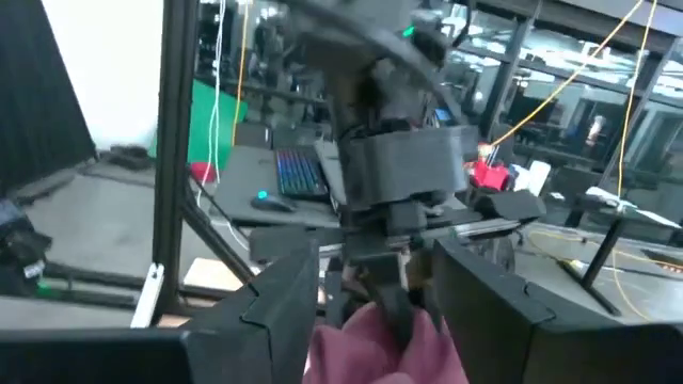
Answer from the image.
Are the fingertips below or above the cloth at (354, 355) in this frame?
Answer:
above
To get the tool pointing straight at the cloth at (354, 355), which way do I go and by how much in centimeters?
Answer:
left 0.6; down 10.3
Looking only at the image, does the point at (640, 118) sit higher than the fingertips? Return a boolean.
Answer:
true
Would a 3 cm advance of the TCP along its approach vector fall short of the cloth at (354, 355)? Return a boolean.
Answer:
true
